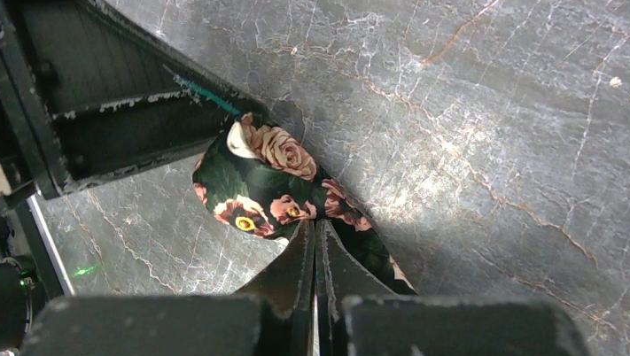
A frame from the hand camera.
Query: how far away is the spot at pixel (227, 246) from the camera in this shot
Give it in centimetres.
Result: 18.9
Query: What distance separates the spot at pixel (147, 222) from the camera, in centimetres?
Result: 22.4
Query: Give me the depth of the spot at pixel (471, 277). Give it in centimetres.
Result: 12.7
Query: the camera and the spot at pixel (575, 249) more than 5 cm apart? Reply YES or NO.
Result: YES
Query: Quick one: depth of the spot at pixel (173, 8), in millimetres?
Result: 213
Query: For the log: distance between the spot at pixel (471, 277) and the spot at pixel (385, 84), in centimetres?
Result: 7.6
